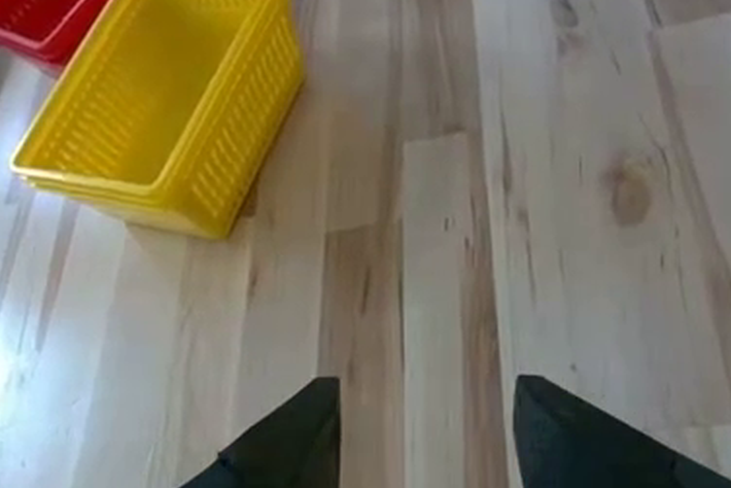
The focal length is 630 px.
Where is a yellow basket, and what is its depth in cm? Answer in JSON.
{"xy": [164, 111], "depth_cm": 41.8}
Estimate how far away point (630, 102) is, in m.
0.32
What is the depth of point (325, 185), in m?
0.36
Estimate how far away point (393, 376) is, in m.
0.30
